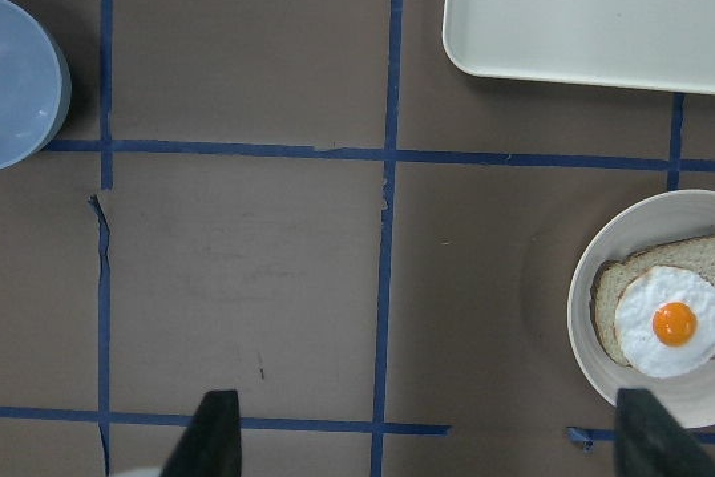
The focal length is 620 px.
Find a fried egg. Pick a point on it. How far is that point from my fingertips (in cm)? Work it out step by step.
Where the fingertips would meet: at (422, 405), depth ~ 16.0 cm
Fried egg: at (670, 322), depth ~ 49.7 cm
Ahead = object depth - fingertip depth = 49.7 - 16.0 = 33.7 cm
Right of the fingertips ~ 22.7 cm
Down from the fingertips ~ 5.4 cm
Total distance = sqrt(ahead**2 + right**2 + down**2) = sqrt(33.7**2 + 22.7**2 + 5.4**2) = 41.0 cm
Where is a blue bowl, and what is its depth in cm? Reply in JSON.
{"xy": [8, 88], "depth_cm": 50.9}
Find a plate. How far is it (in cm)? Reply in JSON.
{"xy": [703, 397], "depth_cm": 52.0}
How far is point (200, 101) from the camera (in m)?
0.518
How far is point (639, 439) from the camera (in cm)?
13.1
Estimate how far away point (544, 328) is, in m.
0.531
